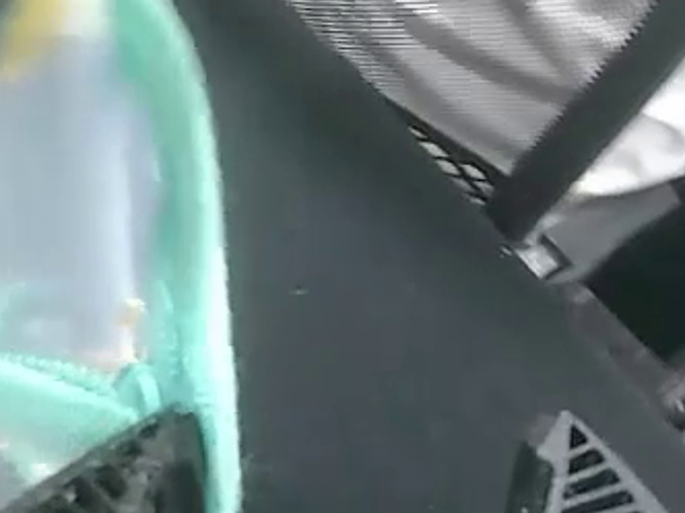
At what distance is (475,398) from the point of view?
39.4 cm

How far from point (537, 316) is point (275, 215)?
131 millimetres

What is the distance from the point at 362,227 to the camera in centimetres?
42.0

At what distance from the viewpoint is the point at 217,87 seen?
428 millimetres

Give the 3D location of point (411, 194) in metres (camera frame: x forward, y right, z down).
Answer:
(0.447, 0.032, -0.029)

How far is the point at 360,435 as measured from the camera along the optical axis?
35.5 cm

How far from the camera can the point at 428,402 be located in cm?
38.1

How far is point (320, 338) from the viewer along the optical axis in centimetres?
37.2

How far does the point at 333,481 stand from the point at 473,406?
0.080 meters

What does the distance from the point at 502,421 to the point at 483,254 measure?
0.284 feet

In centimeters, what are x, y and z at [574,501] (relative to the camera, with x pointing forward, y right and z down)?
(11.0, 2.6, 2.8)

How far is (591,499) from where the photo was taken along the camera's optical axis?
110mm

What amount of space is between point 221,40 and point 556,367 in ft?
0.706

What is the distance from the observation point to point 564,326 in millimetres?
445

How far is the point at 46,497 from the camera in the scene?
0.106 meters

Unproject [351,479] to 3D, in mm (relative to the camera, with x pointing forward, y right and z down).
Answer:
(342, 3, 81)
